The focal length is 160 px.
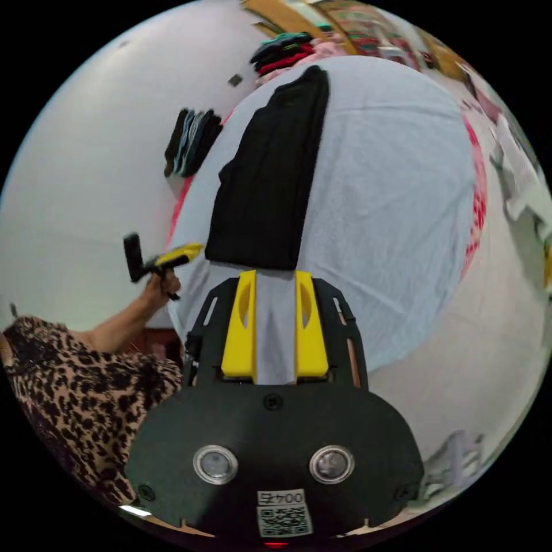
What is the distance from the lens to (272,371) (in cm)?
25.0

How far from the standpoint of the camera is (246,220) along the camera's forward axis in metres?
0.320

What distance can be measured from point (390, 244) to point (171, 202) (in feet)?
4.377

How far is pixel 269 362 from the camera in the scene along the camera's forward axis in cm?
25.7

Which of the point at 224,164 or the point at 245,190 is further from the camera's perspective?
the point at 224,164

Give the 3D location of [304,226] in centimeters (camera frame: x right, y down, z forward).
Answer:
(4.6, -8.6, 23.8)

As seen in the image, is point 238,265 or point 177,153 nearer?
point 238,265

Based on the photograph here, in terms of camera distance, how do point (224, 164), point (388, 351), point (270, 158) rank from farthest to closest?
point (224, 164), point (270, 158), point (388, 351)

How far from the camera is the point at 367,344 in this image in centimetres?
16.6

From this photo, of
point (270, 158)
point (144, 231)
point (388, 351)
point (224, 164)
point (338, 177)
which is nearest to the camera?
point (388, 351)

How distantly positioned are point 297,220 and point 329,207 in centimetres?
5.4

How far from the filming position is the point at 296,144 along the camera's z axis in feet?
0.806

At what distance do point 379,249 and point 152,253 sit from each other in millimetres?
1382

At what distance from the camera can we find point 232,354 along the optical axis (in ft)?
0.218

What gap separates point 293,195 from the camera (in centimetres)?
24.7

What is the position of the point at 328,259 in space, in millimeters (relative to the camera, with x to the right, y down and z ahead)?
(73, -31, 210)

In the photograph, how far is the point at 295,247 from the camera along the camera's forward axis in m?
0.238

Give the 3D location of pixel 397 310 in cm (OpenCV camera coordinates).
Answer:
(13.8, 3.1, 14.9)

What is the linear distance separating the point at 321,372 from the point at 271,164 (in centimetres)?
37.4

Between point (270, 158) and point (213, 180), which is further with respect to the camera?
point (213, 180)

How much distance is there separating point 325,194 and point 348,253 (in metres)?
0.104

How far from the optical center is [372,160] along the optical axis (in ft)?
0.559

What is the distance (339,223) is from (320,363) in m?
0.194
